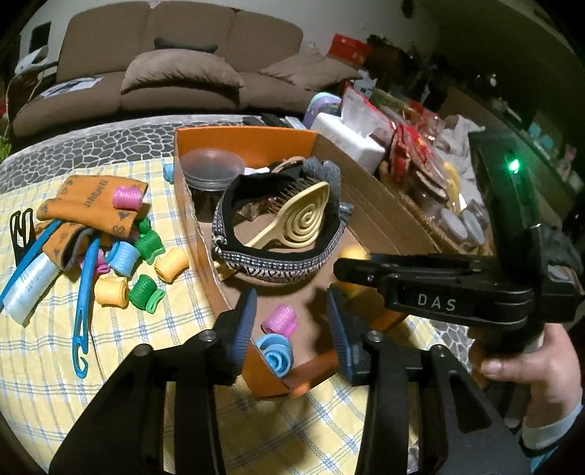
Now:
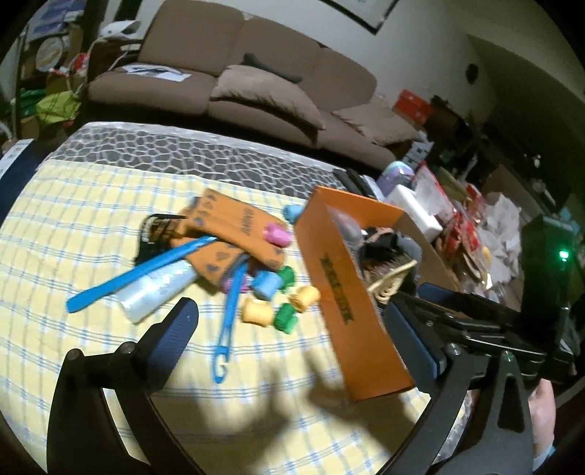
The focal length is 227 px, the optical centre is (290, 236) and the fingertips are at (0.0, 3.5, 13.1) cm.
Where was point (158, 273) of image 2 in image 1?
[26, 272]
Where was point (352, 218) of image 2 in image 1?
[235, 155]
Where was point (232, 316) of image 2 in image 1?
[87, 301]
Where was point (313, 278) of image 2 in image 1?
[188, 238]
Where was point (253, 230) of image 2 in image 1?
[99, 200]
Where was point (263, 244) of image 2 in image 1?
[106, 212]
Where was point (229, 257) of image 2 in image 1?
[67, 236]
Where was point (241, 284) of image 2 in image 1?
[97, 263]
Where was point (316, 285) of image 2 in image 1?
[190, 245]
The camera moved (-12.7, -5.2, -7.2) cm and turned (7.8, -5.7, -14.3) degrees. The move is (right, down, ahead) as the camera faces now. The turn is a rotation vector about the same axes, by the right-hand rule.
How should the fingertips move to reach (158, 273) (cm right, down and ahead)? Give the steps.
In image 1: (26, 272)
Lens distortion: too large to triangulate
Depth by eye ≈ 19.6 cm
Right of the camera ≈ -13.2 cm
Down from the camera ≈ 3.7 cm
Offset = (right, down, depth) - fingertips = (-13.2, 3.7, 19.6) - (0.0, 3.5, 13.1) = (-13.2, 0.2, 6.5) cm
Would closing now pinch that exact spot? no
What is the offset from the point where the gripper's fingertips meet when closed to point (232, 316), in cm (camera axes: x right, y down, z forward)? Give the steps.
In image 1: (87, 301)
Lens distortion: too large to triangulate
Depth by eye ≈ 22.1 cm
Right of the camera ≈ -6.1 cm
Down from the camera ≈ 8.4 cm
Offset = (right, down, depth) - fingertips = (-6.1, 8.4, 22.1) - (0.0, 3.5, 13.1) = (-6.1, 4.9, 9.0) cm
Would closing now pinch that exact spot? no
